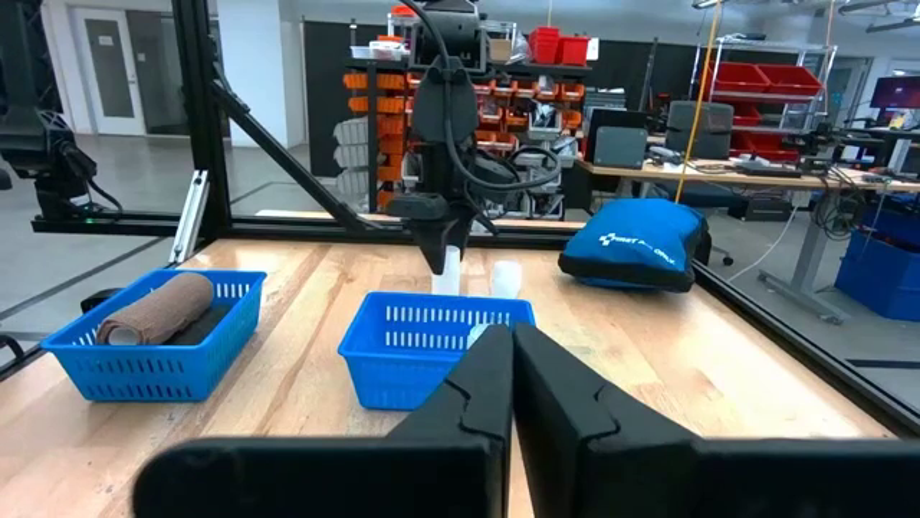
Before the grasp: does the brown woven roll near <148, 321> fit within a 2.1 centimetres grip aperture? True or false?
false

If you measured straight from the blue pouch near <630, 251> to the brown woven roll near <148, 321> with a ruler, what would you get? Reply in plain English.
I'd say 50.3 centimetres.

